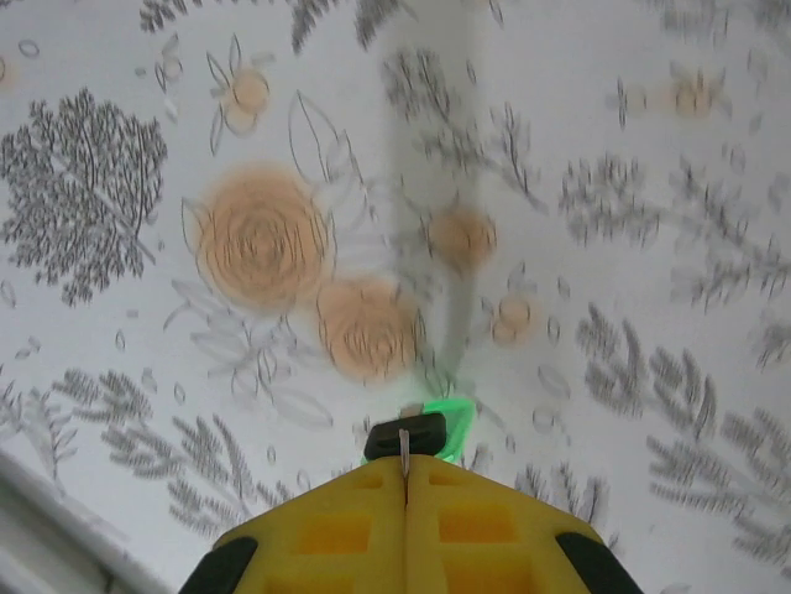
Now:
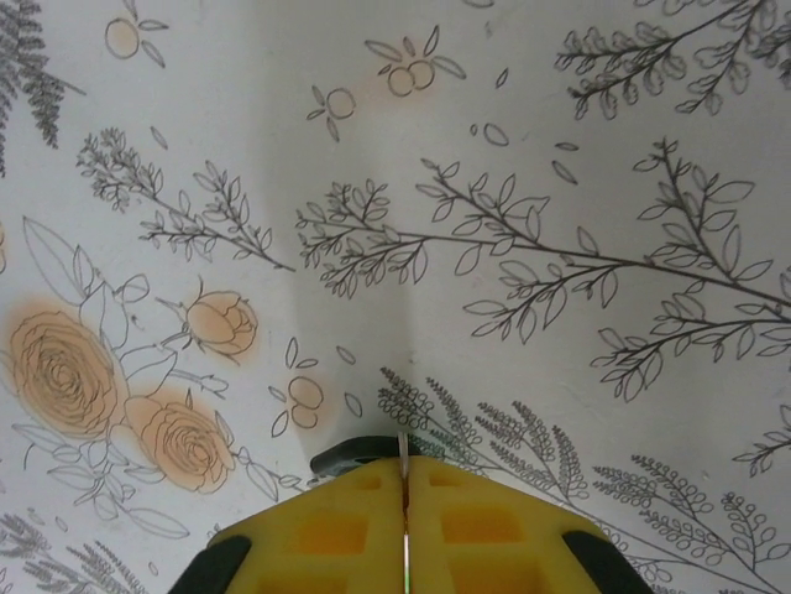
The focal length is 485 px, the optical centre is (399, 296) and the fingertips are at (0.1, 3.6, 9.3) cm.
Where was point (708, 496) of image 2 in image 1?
out of view
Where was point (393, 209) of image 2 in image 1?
[645, 186]
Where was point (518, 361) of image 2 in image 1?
[700, 322]
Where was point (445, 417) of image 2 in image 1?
[627, 353]
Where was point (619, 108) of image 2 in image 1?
out of view
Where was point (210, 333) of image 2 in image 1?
[445, 240]
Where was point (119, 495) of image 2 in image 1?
[268, 373]
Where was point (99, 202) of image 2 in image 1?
[387, 104]
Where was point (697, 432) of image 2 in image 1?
out of view
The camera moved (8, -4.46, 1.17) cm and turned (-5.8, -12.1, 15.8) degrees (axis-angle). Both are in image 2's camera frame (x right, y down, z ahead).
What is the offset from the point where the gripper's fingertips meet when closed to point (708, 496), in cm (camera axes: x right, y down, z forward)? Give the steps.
In image 1: out of view, so can't triangulate
Estimated depth ≈ 9.5 cm
Right of the camera = (x − centre x) × depth ÷ focal length = (708 − 399) × 9.5 ÷ 485 = 6.1 cm
Down from the camera = (y − centre y) × depth ÷ focal length = (496 − 296) × 9.5 ÷ 485 = 3.9 cm
Offset = (right, down, depth) − fingertips = (6.1, 3.9, 9.5) − (0.1, 3.6, 9.3) = (6.0, 0.3, 0.2) cm
Between the fingers? no
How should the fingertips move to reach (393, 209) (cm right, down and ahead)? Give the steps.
In image 1: (645, 186)
Lens distortion: small
Corrected for the turn = (645, 186) rotated by (5.8, 12.1, -15.8) degrees = (747, 23)
Parallax in x = 747 − 393 = 354 px
Pixels from centre = 747 − 399 = 348 px
Depth = (focal length × move right − pixels from centre × move ahead) ÷ parallax = (485 × 8 − 348 × 1.17) ÷ 354 = (3880 − 407.16) ÷ 354 = 3472.84 ÷ 354 = 9.8 cm
Right of the camera = (x − centre x) × depth ÷ focal length = (393 − 399) × 9.8 ÷ 485 = -0.1 cm
Down from the camera = (y − centre y) × depth ÷ focal length = (209 − 296) × 9.8 ÷ 485 = -1.8 cm
Offset = (right, down, depth) − fingertips = (-0.1, -1.8, 9.8) − (0.1, 3.6, 9.3) = (-0.2, -5.4, 0.5) cm
Between the fingers? no
